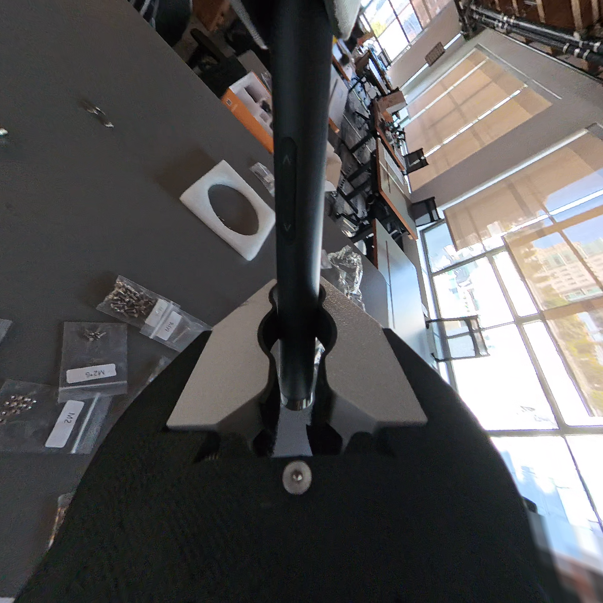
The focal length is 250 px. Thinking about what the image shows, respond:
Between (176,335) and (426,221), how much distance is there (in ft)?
10.69

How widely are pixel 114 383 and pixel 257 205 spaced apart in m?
0.31

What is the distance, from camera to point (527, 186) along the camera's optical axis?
12.015ft

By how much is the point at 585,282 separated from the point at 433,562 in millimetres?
4143

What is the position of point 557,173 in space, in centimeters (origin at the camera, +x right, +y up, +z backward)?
(348.2, 173.8, -343.5)

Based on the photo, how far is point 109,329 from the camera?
0.22 m

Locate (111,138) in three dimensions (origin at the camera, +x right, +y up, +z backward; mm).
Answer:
(-211, 180, -280)

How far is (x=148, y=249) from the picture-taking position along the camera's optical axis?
0.27 metres

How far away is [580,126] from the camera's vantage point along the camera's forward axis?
3450mm

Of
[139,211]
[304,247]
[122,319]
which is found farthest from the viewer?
[139,211]

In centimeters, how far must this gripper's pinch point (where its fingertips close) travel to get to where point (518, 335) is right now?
385.2

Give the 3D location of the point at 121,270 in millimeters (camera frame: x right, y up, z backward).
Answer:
(-172, 30, -241)

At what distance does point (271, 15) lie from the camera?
62 millimetres

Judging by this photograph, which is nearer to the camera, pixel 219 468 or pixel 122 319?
pixel 219 468

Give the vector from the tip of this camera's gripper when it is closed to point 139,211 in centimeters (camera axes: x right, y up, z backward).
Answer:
(-17.4, 8.4, -12.1)

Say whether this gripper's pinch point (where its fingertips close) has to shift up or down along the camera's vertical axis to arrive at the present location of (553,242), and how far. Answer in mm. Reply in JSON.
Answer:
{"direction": "up", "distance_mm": 725}

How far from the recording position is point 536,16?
4.45 m

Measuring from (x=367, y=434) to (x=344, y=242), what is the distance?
588 millimetres

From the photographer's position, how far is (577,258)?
293.5 cm

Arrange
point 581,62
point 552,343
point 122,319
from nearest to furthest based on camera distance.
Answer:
point 122,319 → point 552,343 → point 581,62

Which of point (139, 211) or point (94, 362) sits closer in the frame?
point (94, 362)

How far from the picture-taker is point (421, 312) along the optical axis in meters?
2.29

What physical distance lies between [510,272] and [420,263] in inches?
46.93

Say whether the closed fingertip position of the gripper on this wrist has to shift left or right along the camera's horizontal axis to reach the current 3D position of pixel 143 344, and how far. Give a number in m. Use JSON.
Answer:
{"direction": "left", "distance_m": 0.144}

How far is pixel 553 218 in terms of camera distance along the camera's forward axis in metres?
3.33

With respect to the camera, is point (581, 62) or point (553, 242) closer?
point (553, 242)

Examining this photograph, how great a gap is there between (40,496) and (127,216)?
0.24 meters
